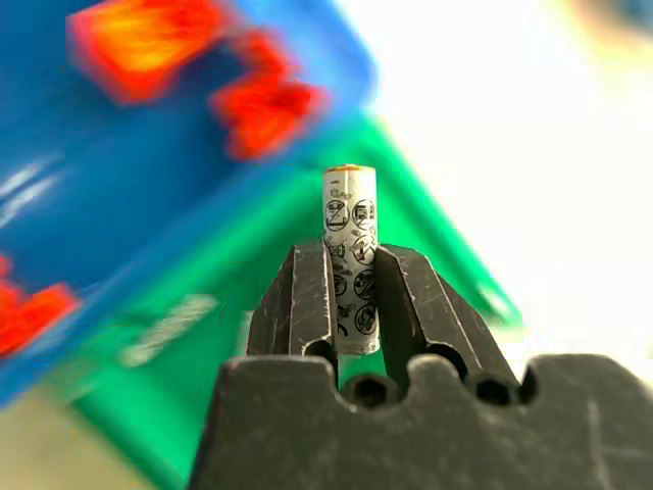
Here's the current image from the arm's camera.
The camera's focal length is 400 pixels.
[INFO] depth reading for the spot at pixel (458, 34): 25 cm.
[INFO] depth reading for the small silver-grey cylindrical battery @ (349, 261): 10 cm.
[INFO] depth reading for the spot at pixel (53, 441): 17 cm.
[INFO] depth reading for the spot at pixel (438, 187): 24 cm.
